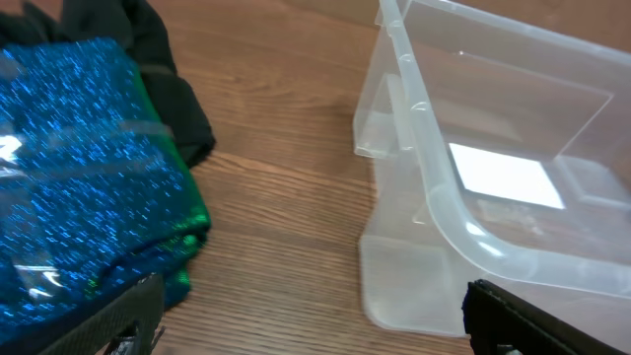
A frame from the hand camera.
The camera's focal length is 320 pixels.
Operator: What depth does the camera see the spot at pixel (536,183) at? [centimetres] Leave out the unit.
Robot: 36.8
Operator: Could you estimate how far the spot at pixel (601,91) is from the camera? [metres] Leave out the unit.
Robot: 0.348
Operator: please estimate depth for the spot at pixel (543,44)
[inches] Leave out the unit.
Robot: 12.4
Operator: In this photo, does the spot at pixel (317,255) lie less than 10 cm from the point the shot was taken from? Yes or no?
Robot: no
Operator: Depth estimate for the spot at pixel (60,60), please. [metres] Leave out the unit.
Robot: 0.224
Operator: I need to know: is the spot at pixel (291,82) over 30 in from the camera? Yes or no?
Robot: no
